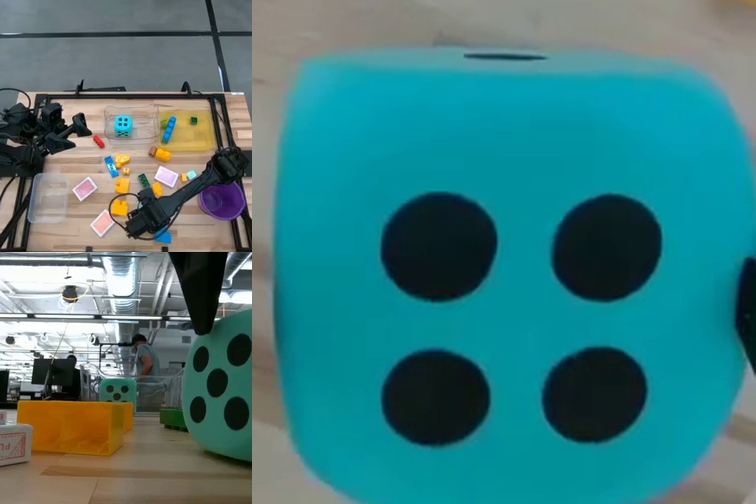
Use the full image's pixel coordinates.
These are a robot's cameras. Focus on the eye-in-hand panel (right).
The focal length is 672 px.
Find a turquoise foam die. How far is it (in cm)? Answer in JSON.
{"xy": [504, 280], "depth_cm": 10.3}
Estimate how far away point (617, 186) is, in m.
0.101
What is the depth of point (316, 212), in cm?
9.9
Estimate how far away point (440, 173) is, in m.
0.099
